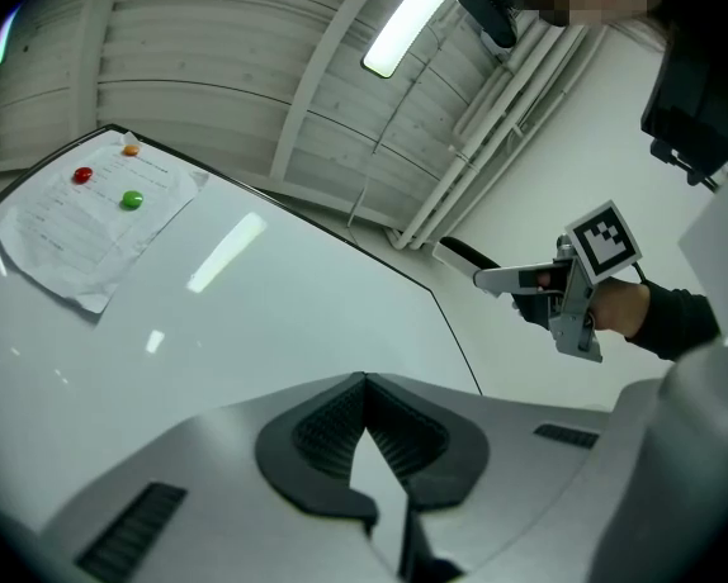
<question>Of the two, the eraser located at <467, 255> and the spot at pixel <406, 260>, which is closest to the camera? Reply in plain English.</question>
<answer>Of the eraser located at <467, 255> and the spot at pixel <406, 260>, the one in front from the camera's view is the eraser located at <467, 255>.</answer>
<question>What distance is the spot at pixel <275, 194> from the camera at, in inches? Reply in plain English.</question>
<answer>The spot at pixel <275, 194> lies at roughly 52.9in from the camera.</answer>
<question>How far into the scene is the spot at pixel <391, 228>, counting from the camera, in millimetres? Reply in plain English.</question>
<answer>In this image, the depth of the spot at pixel <391, 228> is roughly 1844mm.</answer>
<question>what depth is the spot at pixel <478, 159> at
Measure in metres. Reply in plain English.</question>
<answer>Measured from the camera, the spot at pixel <478, 159> is 1.190m away.</answer>
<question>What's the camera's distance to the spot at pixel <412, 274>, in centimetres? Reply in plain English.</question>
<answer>In this image, the depth of the spot at pixel <412, 274> is roughly 164.6cm.</answer>
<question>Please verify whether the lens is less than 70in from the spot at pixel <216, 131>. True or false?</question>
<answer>true</answer>
